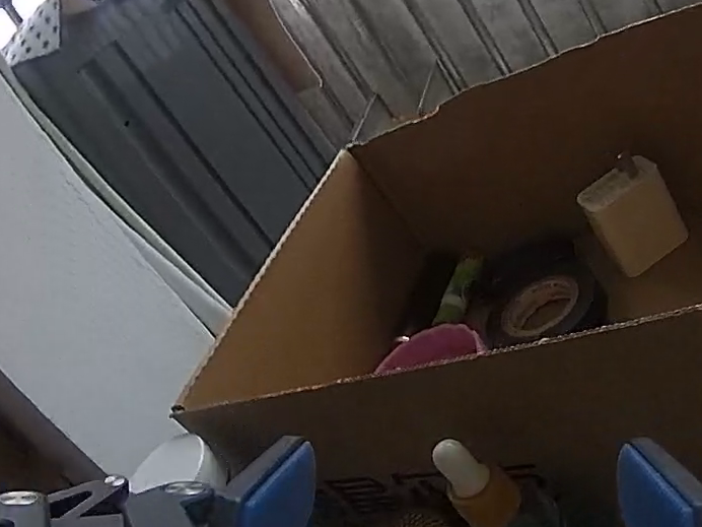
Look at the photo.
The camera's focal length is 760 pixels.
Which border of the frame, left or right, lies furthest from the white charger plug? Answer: left
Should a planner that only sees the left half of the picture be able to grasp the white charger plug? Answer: no
